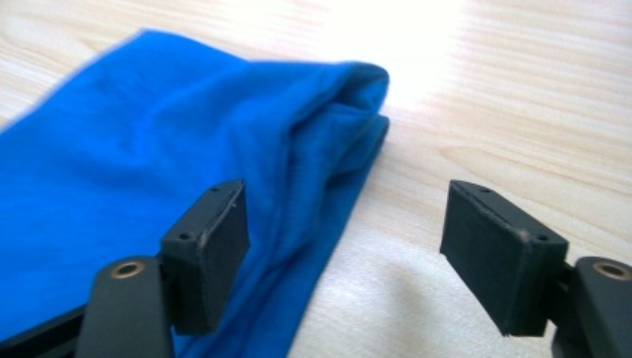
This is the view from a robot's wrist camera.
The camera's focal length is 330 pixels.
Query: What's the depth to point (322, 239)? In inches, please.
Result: Close to 5.3 in.
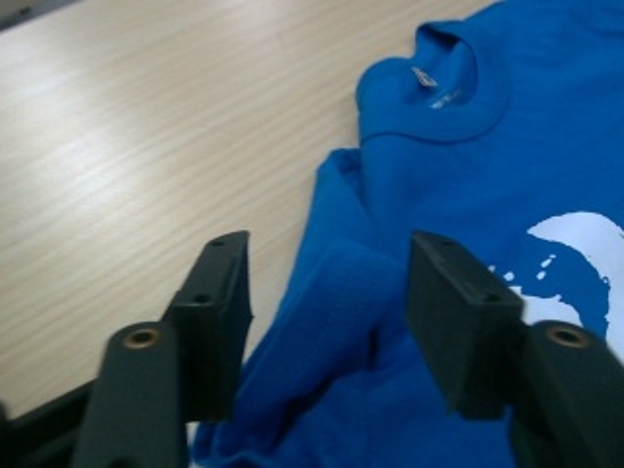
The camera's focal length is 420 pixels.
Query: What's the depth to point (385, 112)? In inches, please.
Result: Close to 8.1 in.
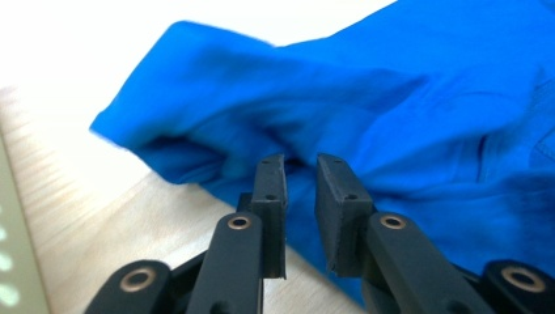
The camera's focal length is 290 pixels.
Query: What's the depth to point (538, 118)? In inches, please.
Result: Close to 5.4 in.
